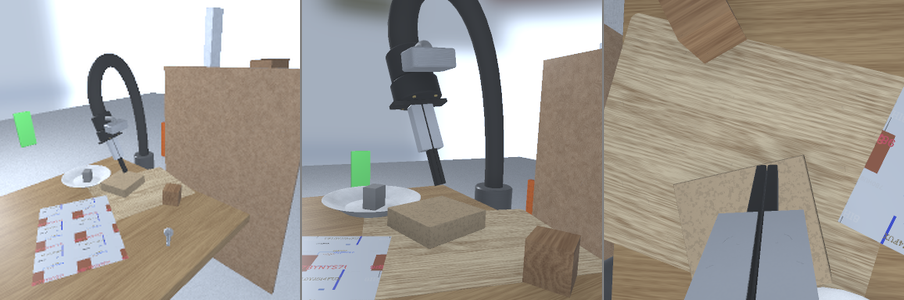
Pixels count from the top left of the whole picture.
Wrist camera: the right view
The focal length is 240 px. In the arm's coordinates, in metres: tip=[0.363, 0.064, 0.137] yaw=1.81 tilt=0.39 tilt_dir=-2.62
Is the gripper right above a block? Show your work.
Block: pixel (704, 26)
Where the gripper would land: (779, 169)
Error right in the picture ≈ -0.053 m
Error up in the picture ≈ 0.120 m
Picture right, in the arm's axes = (cos(yaw), sin(yaw)) = (cos(1.81), sin(1.81)) = (-0.237, 0.972)
Picture up, in the arm's axes = (-sin(yaw), cos(yaw)) = (-0.972, -0.237)
Move = error right × picture right + error up × picture up = -0.053 × (-0.237, 0.972) + 0.120 × (-0.972, -0.237) = (-0.104, -0.080) m
Target = tip + move = (0.363, 0.064) + (-0.104, -0.080) = (0.259, -0.016) m
Length of the move = √((-0.104)² + (-0.080)²) = 0.131 m
Lined up (within 0.02 m)? 0.131 ≥ 0.02, so no
